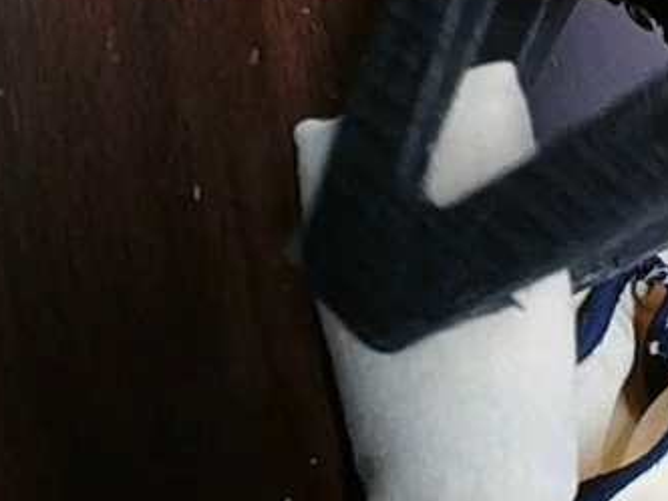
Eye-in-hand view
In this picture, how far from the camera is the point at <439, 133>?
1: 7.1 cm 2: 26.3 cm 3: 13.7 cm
1: 7.1 cm
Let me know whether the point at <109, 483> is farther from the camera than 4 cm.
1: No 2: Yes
2: Yes
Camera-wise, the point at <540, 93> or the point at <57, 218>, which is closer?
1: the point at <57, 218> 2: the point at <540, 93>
1: the point at <57, 218>
